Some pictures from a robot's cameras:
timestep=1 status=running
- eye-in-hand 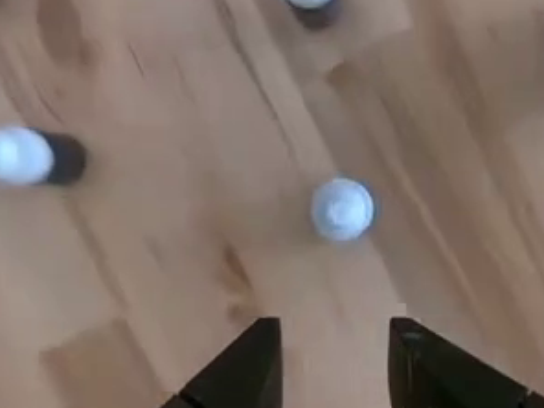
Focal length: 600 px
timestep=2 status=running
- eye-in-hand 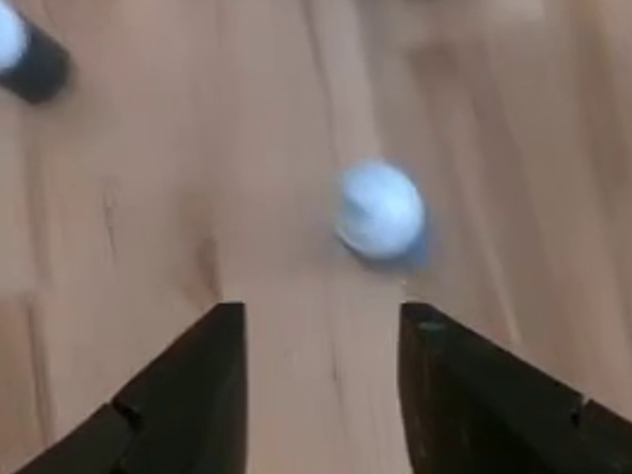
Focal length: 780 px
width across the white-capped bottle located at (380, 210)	18 millimetres
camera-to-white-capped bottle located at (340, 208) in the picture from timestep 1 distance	161 millimetres
